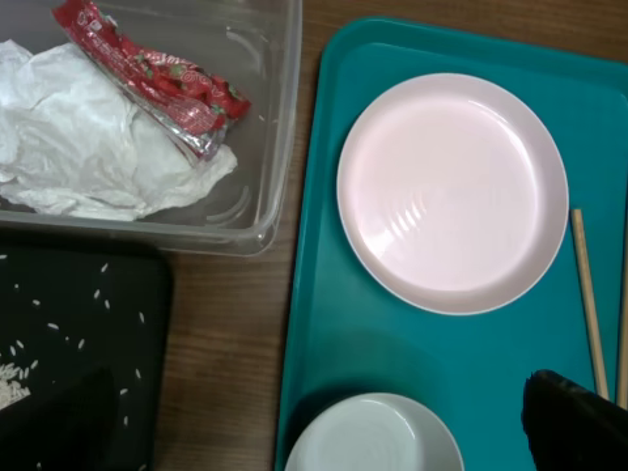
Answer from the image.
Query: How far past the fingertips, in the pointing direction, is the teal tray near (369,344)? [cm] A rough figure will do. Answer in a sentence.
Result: The teal tray near (369,344) lies ahead of the gripper tips, along the gripper axis, by 18 cm.
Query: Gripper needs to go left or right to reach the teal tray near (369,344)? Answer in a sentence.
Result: The teal tray near (369,344) is positioned to the gripper's right.
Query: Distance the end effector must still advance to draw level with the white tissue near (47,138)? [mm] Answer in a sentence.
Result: The fingertips would draw level with the white tissue near (47,138) after a forward move of 209 mm.
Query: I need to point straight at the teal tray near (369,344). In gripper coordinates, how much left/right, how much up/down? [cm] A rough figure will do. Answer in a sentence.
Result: The in-plane displacement from the gripper axis to the teal tray near (369,344) amounts to 4 cm right and 14 cm down.
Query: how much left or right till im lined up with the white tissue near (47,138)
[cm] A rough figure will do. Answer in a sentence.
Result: Centering the tool tip on the white tissue near (47,138) calls for a sideways translation of 18 cm left.
